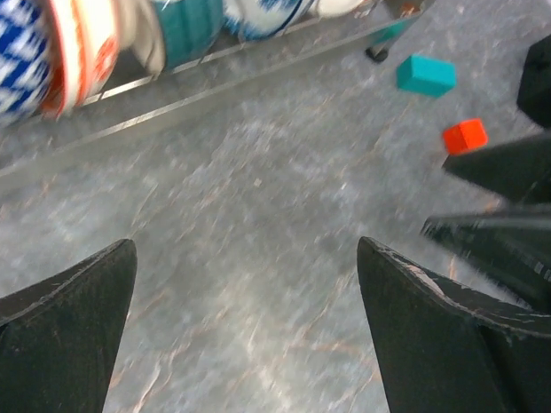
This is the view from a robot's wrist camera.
Relative to the gripper, is the blue-and-white bowl at (7, 33) on the left? Reply YES or NO.
=> YES
Distance from the jaw tips to the blue-and-white bowl at (7, 33) along the approach axis? (Unit: millimetres)
=> 90 mm
